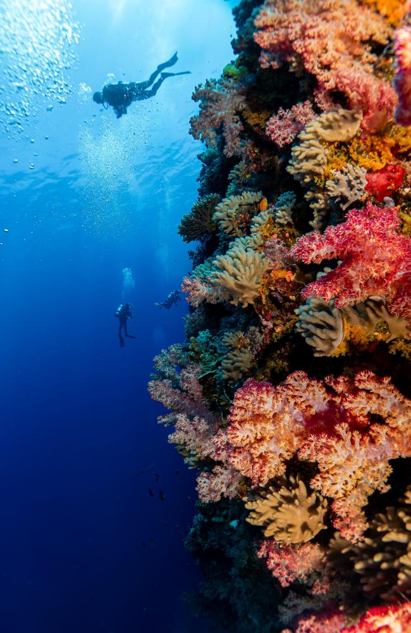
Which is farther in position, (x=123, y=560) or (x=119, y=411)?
(x=119, y=411)

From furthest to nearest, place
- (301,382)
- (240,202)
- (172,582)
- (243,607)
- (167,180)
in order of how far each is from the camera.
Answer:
(167,180) > (172,582) > (243,607) > (240,202) > (301,382)

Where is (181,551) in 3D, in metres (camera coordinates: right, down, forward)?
(-1.66, 15.98, 22.38)

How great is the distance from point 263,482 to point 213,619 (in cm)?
1258

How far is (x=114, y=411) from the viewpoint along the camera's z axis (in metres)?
42.4

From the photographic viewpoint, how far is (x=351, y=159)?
323 centimetres

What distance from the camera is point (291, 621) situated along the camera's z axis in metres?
3.33

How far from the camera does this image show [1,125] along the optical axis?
26312 mm

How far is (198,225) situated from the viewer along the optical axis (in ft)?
21.0

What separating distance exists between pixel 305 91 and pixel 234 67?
7.67 feet

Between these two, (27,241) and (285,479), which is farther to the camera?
(27,241)

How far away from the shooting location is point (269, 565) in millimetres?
3057

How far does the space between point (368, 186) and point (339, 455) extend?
240cm

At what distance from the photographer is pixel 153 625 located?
19.5 m

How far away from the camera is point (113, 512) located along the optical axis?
2875 centimetres

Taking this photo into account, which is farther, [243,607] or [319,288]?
[243,607]

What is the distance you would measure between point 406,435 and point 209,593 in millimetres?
11062

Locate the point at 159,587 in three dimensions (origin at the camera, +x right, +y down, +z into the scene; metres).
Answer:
(-3.03, 17.64, 21.47)

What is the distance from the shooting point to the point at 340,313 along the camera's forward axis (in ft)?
9.11

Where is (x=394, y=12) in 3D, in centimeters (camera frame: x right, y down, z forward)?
(177, -285, 309)

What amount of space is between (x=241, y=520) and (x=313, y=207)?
5.26 m

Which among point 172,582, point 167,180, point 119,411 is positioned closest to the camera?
point 172,582

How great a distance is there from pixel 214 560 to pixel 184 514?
1556cm
